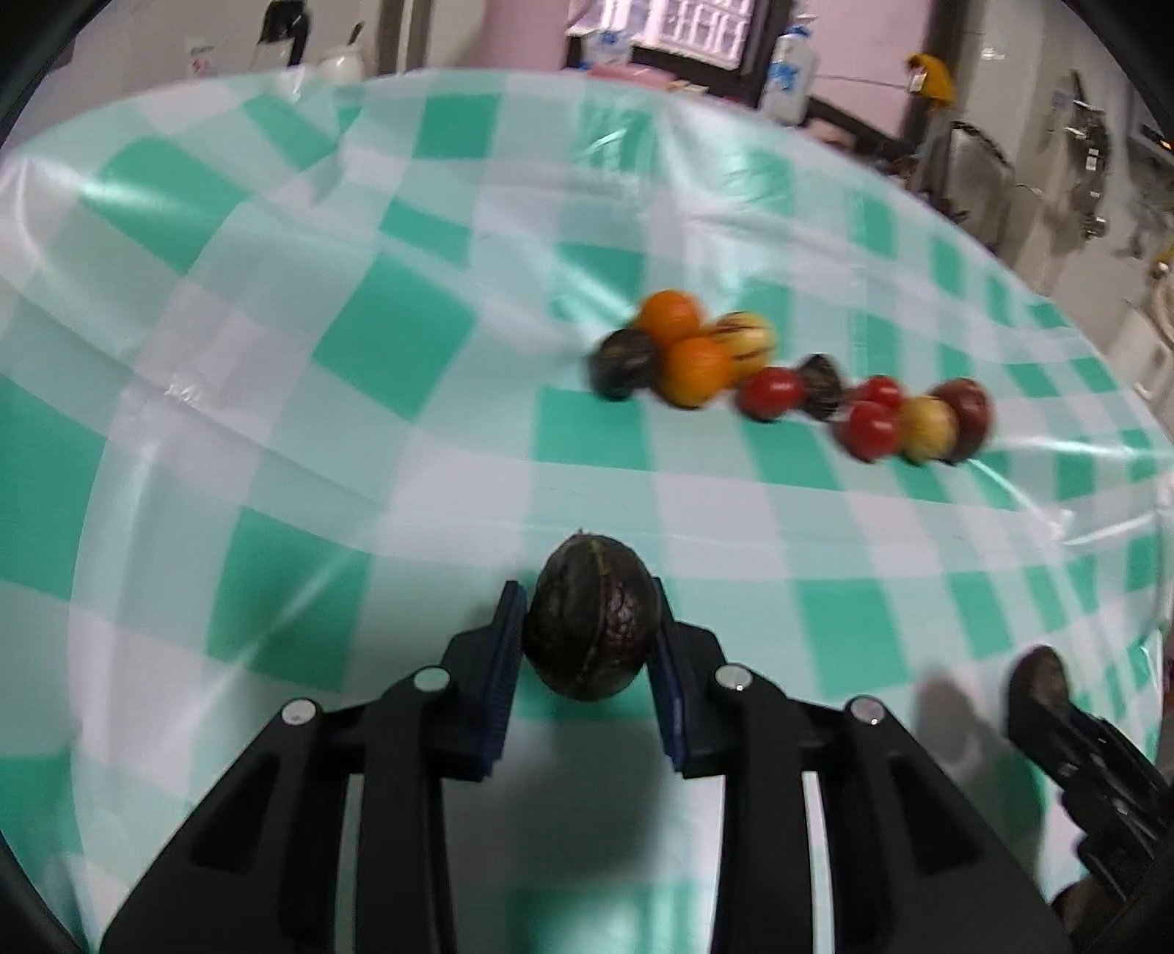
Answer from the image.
Which would a lidar pulse from the camera bounce back from sooner: the dark purple-brown fruit at (593, 617) or the dark red apple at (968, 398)?
A. the dark red apple
B. the dark purple-brown fruit

B.

In a depth map from this camera where larger values mean farther, would the dark purple-brown fruit at (593, 617) have a smaller value than the dark red apple?
A. no
B. yes

B.

Relative to the dark red apple, is steering to the left a move toward or away from it?
A. away from
B. toward

A.

When the dark red apple is dragged toward the photo's centre, which side of it leads, left or right?
A. left
B. right

A.

